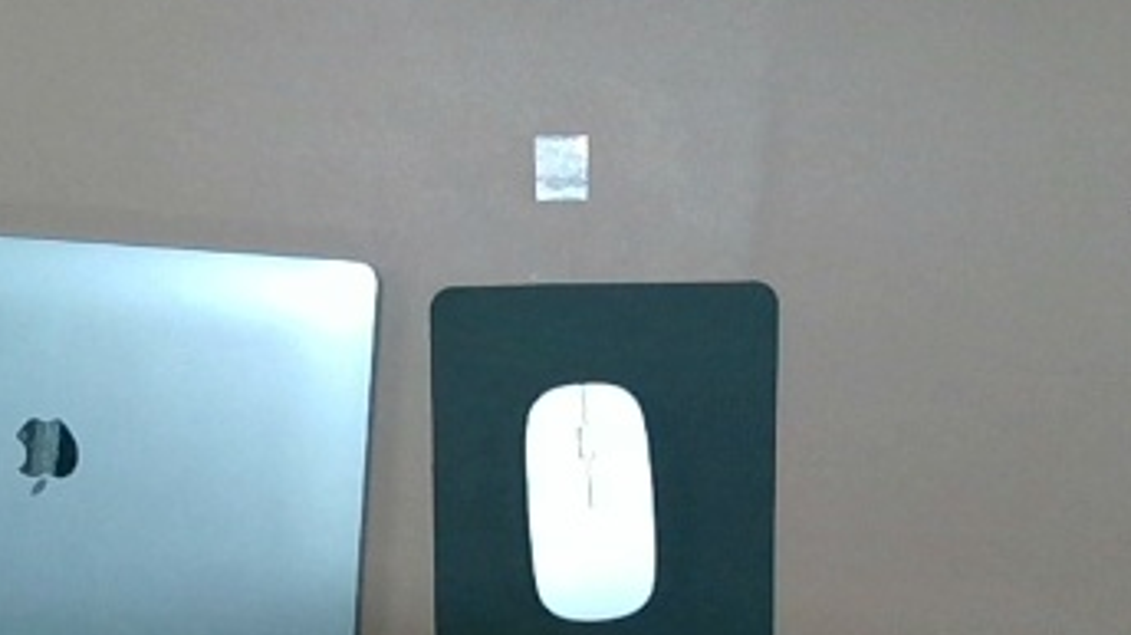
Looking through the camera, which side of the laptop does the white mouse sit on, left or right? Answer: right
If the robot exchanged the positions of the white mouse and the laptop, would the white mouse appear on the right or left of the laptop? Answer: left
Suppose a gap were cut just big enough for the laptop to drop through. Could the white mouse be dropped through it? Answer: yes
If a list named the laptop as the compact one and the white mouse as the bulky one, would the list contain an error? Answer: yes
